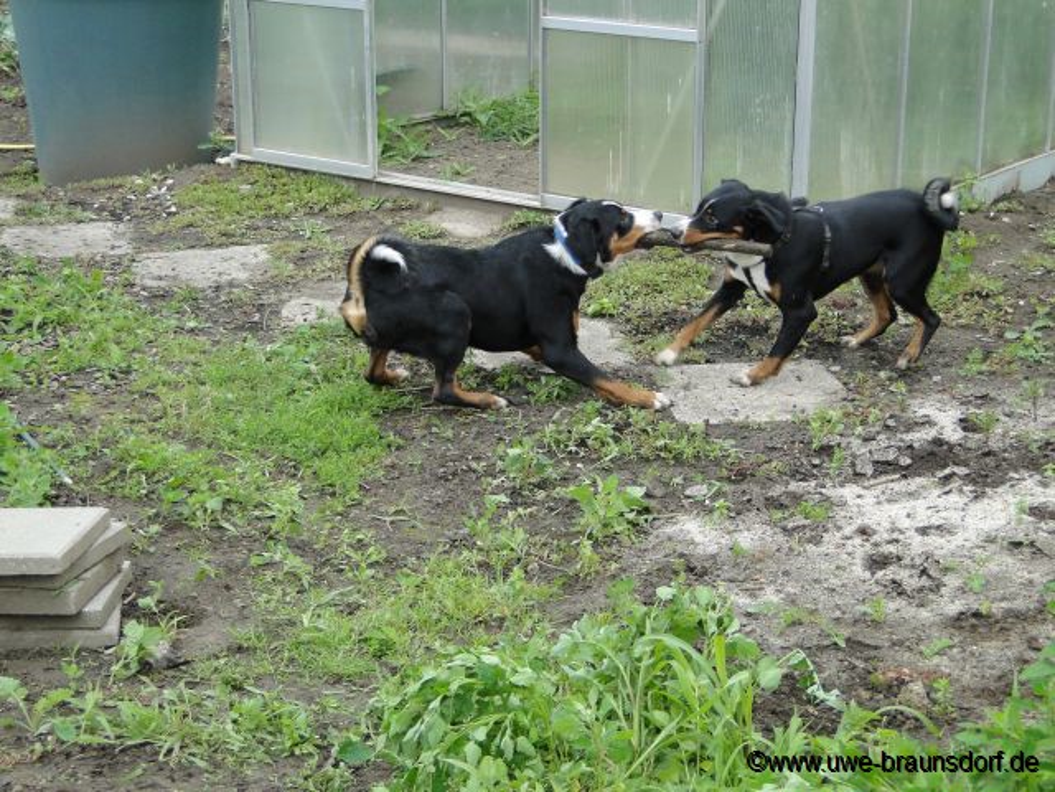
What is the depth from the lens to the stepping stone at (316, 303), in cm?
924.2
